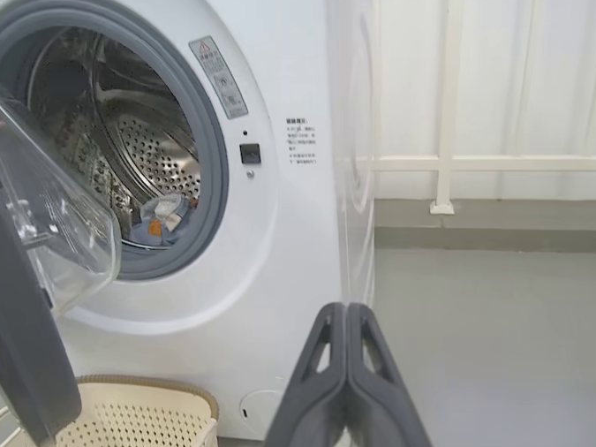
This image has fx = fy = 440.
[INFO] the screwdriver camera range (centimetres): Screwdriver not found
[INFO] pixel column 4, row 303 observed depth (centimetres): 26
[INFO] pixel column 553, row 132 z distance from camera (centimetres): 115
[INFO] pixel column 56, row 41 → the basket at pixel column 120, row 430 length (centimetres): 54
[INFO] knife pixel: Not visible
